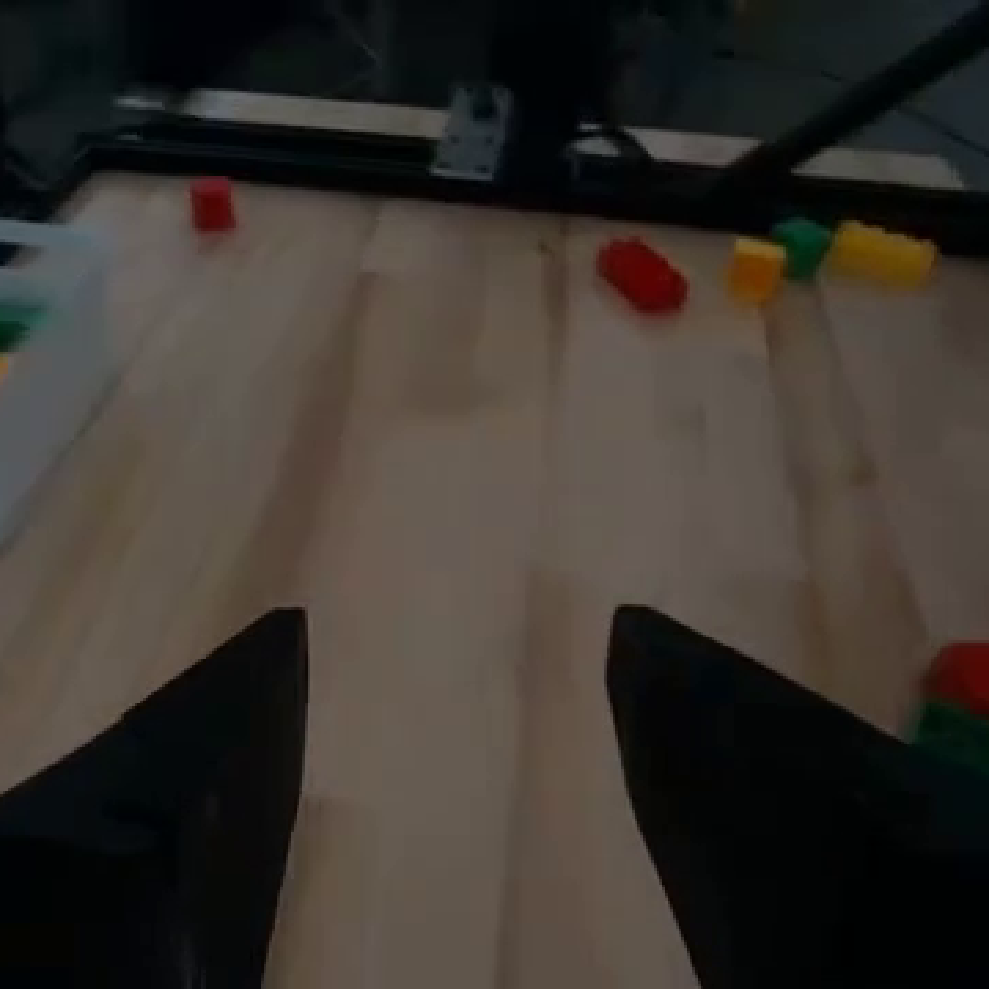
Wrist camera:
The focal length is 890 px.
how much further does the gripper need to advance to be level with the green block at pixel column 965, row 740
A: 44mm
B: 94mm
C: 198mm
=> C
how much further does the gripper need to advance to be level with the red block at pixel column 976, row 677
A: 219mm
B: 140mm
=> A
Right or left: which way to slide the gripper toward the red block at pixel column 976, row 677?
A: right
B: left
=> A
